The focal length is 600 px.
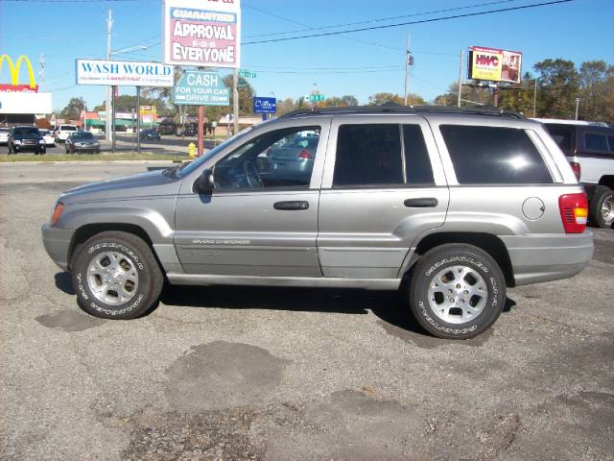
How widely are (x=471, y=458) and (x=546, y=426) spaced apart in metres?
0.67

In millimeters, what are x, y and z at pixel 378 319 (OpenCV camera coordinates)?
(663, 824, 5523)

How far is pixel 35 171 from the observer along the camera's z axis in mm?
21531

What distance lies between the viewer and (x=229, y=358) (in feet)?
14.9

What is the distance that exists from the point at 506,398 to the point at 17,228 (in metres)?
8.34

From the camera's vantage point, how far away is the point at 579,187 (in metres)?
4.98

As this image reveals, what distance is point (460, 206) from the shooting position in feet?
16.1

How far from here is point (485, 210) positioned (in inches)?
193

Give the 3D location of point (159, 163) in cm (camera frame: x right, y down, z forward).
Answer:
(-708, -321, 2861)

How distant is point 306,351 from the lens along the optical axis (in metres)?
4.71

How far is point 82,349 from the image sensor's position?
4.65 m

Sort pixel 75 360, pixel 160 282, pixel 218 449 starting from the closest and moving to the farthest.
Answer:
pixel 218 449 → pixel 75 360 → pixel 160 282

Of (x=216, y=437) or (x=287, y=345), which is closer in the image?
(x=216, y=437)

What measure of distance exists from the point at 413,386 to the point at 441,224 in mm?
1425

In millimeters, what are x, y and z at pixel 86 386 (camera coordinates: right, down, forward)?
(-1483, 1050, 4008)

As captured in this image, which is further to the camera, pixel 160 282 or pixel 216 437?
pixel 160 282

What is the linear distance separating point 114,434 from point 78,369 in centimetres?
102

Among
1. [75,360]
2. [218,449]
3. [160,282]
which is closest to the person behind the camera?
[218,449]

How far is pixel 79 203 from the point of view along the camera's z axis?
532cm

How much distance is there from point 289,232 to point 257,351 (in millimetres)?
1013

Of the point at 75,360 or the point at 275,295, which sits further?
the point at 275,295

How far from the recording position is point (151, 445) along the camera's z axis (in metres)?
3.32

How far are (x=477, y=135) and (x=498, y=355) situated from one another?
6.04ft
